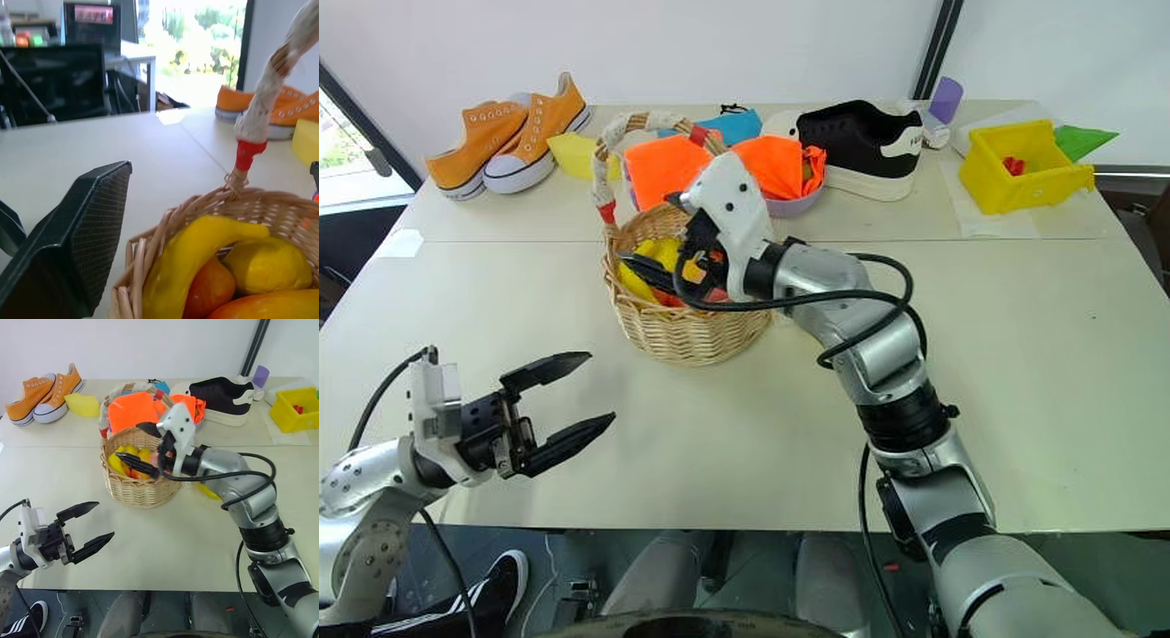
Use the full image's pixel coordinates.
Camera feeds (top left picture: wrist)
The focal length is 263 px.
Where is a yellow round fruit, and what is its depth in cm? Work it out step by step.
Position in the image: (270, 264)
Edge pixels: (229, 269), (307, 259)
Apparent size = √((307 - 229)² + (269 - 259)²) = 79 px
True size ≈ 6.9 cm
Depth = focal length · true size / apparent size = 263 · 6.9 / 79 = 23.0 cm
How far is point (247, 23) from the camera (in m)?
1.115
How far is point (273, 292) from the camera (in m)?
0.203
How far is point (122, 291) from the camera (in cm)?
13.8
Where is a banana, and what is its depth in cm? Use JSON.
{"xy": [199, 248], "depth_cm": 18.8}
